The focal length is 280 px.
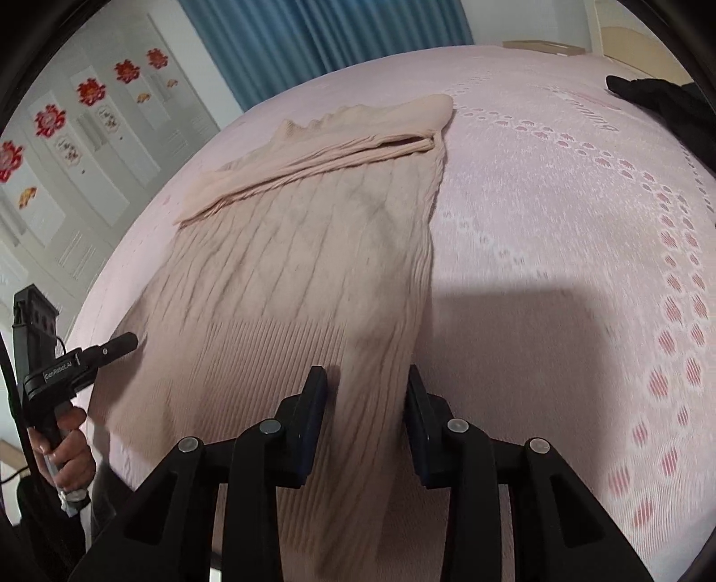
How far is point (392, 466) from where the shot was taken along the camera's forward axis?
9.9cm

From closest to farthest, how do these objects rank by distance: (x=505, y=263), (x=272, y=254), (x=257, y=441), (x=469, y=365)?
(x=257, y=441) < (x=469, y=365) < (x=505, y=263) < (x=272, y=254)

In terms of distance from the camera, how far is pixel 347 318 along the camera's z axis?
0.478 feet

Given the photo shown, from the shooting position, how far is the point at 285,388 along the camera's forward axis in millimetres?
135

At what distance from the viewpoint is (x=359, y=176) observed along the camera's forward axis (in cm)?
23.4

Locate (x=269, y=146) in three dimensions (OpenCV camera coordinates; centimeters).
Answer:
(-16.0, -27.0, 39.5)

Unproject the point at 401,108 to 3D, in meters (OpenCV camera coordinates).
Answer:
(0.052, -0.269, 0.306)

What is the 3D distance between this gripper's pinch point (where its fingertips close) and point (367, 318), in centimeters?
3.1

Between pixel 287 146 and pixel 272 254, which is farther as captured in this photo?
pixel 287 146

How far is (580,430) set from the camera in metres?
0.079

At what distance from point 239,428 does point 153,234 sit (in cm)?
53.5

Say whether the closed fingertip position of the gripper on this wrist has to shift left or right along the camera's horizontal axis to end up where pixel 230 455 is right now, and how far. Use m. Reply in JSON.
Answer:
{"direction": "left", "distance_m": 0.041}

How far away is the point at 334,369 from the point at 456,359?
0.189ft

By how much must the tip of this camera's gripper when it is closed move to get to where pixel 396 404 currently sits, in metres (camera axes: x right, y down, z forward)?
(0.013, 0.005, -0.020)

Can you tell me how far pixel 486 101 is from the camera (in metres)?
0.291

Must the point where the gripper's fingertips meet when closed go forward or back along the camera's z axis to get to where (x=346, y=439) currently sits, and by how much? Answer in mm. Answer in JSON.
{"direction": "back", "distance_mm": 23}

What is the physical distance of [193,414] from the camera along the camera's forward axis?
5.60 inches

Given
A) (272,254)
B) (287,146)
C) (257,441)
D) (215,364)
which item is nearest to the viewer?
(257,441)

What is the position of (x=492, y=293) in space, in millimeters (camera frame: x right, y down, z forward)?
(67, -6, 131)

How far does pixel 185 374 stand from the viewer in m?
0.164

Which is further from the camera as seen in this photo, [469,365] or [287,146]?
[287,146]

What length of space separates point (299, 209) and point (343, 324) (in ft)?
0.450

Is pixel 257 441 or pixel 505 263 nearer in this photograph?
pixel 257 441

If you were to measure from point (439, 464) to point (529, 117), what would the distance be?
0.376 m

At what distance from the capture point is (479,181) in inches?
7.34

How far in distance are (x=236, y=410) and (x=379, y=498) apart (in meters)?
0.091

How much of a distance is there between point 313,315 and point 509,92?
46.8 centimetres
